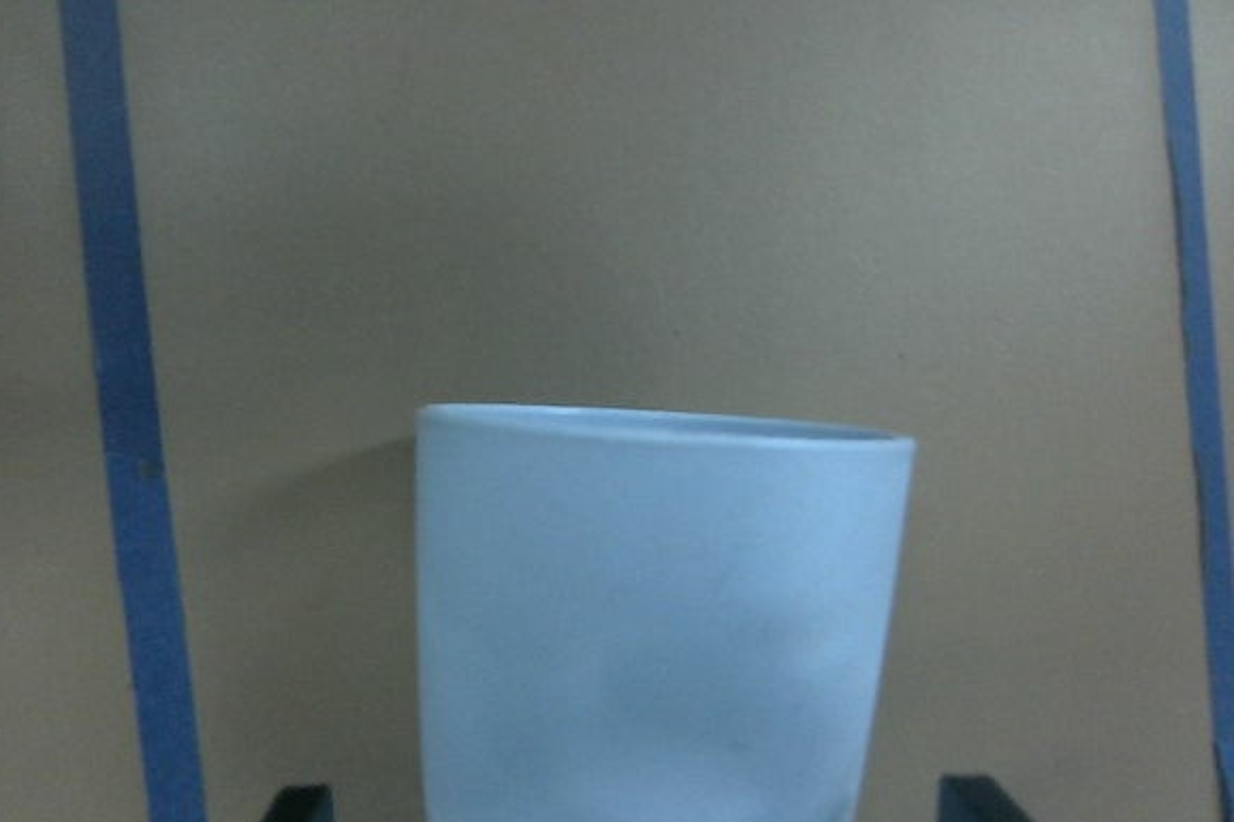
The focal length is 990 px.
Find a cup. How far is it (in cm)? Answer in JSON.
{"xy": [658, 588], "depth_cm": 17.2}
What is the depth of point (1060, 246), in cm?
21.1
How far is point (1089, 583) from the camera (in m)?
0.21
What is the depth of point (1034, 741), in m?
0.21
